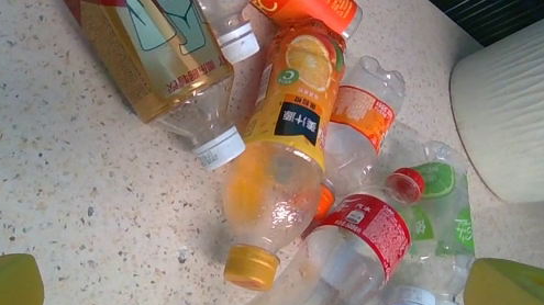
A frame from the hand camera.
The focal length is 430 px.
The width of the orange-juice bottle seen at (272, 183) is 53 mm.
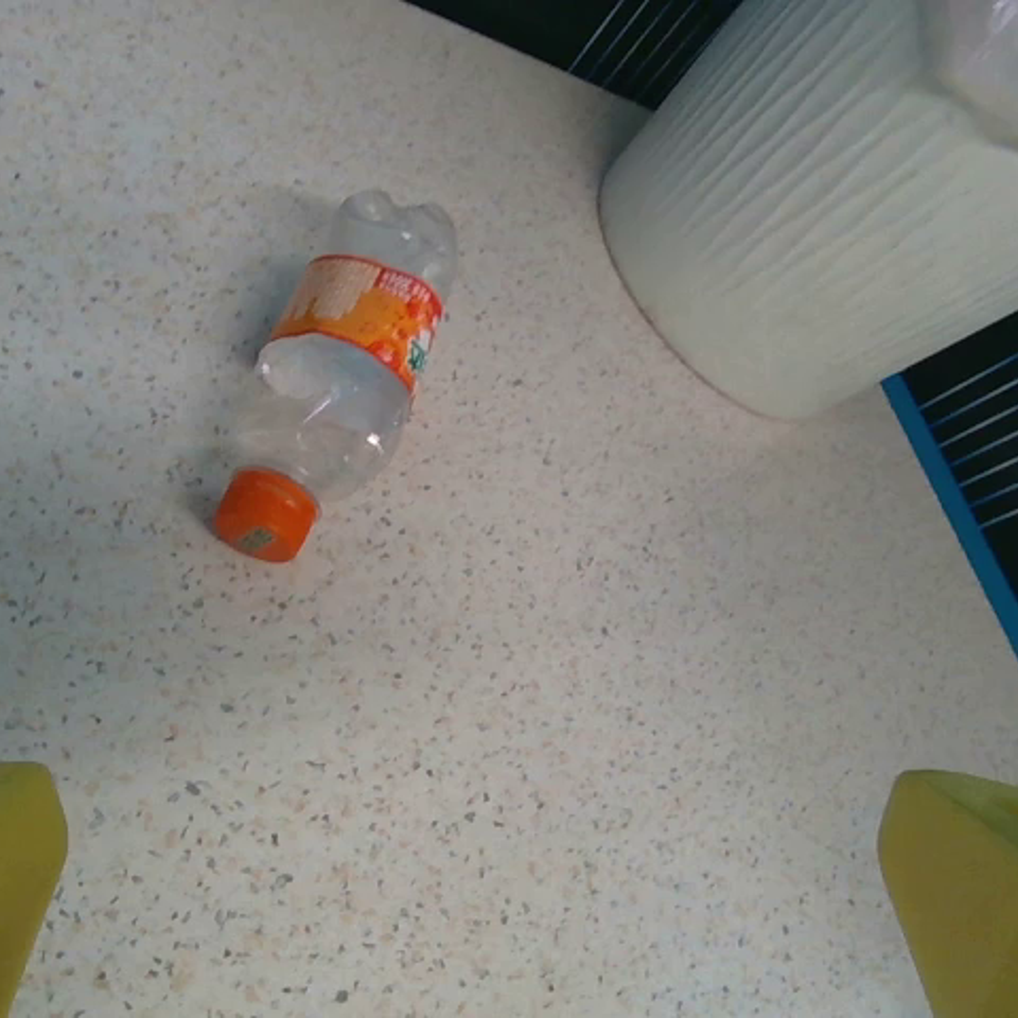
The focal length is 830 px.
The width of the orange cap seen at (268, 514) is 29 mm.
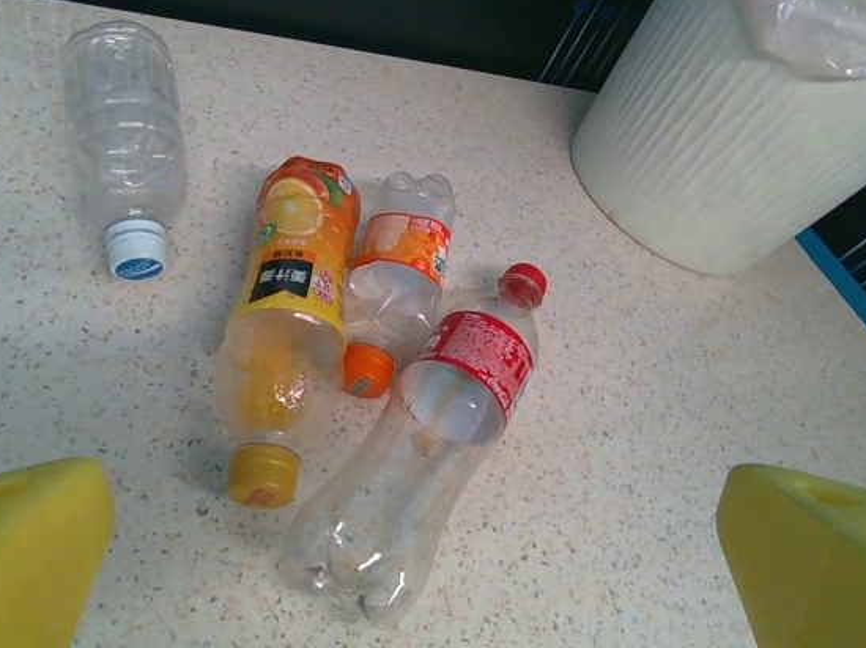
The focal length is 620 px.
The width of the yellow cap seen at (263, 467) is 29 mm.
